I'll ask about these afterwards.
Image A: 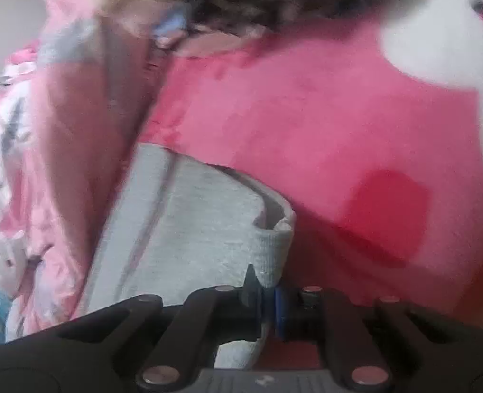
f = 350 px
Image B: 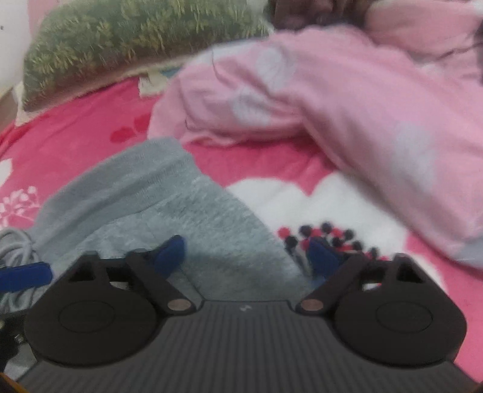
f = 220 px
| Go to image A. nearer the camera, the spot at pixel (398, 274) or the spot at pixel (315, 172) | The spot at pixel (398, 274) |
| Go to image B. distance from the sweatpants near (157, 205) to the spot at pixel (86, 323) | 135 millimeters |
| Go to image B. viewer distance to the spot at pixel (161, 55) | 299 millimeters |
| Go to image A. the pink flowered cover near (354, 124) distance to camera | 201 millimeters |
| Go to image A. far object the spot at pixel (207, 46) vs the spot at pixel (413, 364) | The spot at pixel (207, 46) |
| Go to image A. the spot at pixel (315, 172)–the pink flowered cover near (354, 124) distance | 38 millimeters |
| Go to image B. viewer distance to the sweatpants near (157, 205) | 173 millimeters |
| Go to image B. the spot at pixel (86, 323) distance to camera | 42 millimeters |
